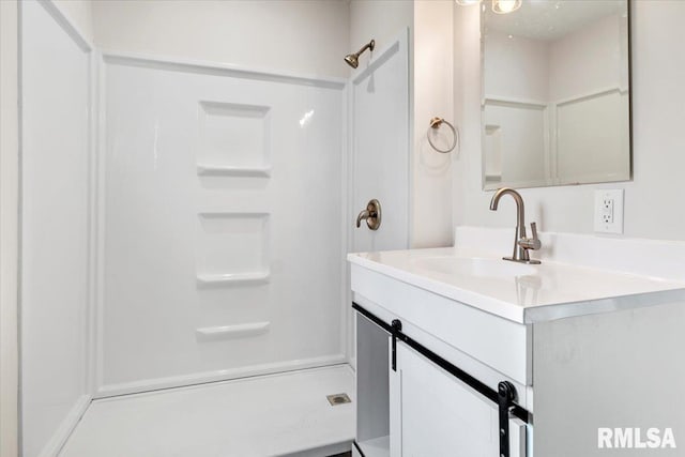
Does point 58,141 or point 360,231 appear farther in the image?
point 360,231

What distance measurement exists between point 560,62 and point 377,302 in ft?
2.87

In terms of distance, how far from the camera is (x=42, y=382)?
4.11 feet

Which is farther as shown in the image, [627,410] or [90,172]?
[90,172]

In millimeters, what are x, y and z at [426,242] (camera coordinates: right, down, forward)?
(335, 55, 1452)

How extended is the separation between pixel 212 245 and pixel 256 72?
3.07 ft

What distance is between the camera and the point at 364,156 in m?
1.90

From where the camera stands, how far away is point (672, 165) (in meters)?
0.78

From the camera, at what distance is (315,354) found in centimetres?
207

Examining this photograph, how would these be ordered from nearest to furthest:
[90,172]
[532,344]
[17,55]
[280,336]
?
1. [532,344]
2. [17,55]
3. [90,172]
4. [280,336]

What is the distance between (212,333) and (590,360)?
67.5 inches

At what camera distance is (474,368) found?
67 cm

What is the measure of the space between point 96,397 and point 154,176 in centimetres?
108

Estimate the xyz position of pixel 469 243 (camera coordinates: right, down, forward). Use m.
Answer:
(0.48, 0.06, 1.37)

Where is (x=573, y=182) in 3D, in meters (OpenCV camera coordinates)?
(0.64, -0.13, 1.00)

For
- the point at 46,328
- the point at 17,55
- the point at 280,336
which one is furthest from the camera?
the point at 280,336

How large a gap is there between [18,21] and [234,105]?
2.97 ft

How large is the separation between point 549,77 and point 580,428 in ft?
3.11

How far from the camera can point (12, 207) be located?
108cm

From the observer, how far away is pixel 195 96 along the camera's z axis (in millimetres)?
1835

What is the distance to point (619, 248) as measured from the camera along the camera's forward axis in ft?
2.85

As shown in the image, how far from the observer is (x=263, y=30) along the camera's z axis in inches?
76.6

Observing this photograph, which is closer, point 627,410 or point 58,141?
point 627,410
